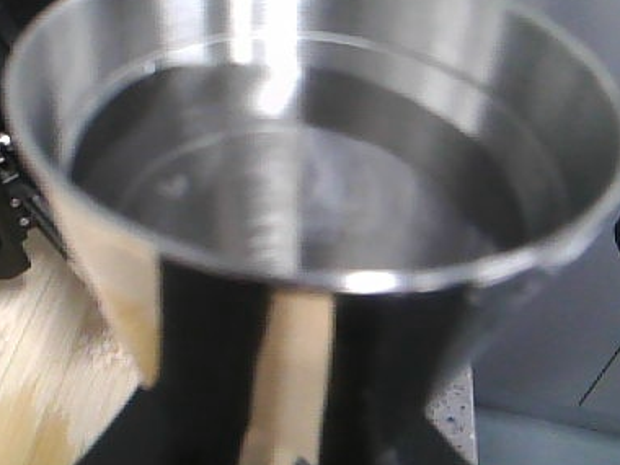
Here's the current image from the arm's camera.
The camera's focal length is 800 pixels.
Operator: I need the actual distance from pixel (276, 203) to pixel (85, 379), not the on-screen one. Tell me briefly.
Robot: That's roughly 0.140 metres.
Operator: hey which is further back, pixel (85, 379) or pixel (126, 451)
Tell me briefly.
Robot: Pixel (85, 379) is the farther one.
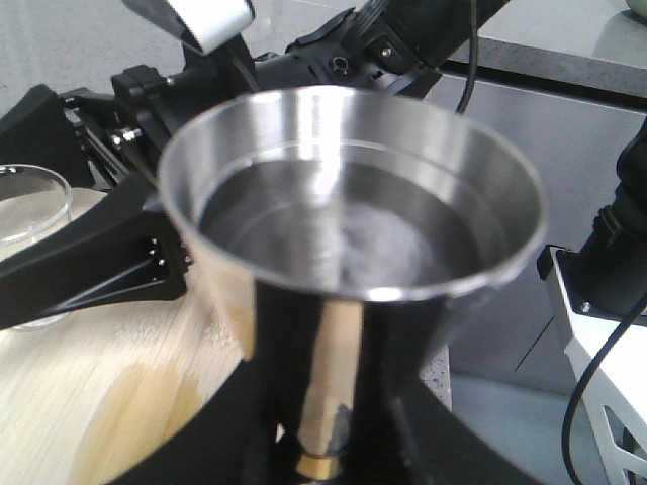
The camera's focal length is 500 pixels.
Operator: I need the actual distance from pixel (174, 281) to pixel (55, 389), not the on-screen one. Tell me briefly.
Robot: That's roughly 0.069 metres.
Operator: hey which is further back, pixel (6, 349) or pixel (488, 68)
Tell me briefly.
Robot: Pixel (488, 68) is the farther one.
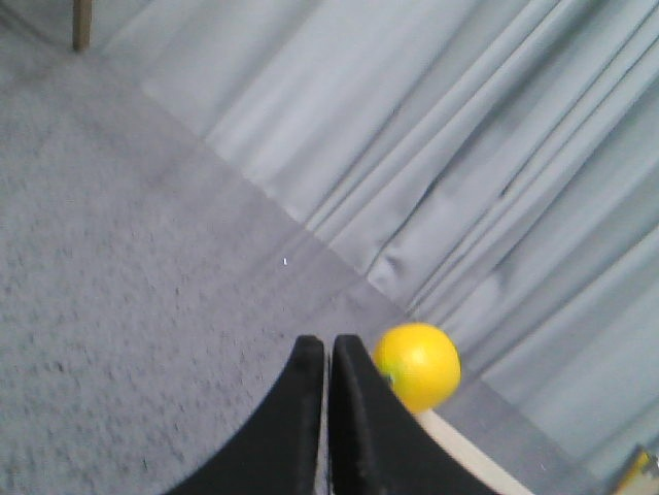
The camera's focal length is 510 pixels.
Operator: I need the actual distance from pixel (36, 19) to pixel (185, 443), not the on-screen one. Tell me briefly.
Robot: That's roughly 0.577 metres.
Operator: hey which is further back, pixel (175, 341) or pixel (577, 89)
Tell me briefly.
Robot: Pixel (577, 89) is the farther one.
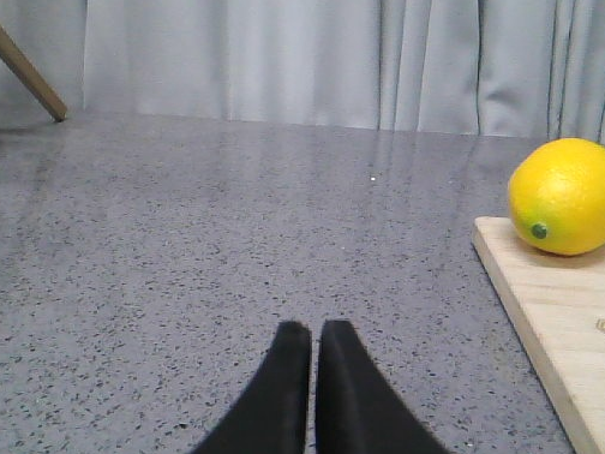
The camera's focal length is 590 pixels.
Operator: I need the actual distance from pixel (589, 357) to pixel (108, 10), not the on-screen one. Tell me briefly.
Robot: That's roughly 0.630 metres.
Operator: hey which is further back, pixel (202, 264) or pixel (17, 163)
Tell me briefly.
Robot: Pixel (17, 163) is the farther one.
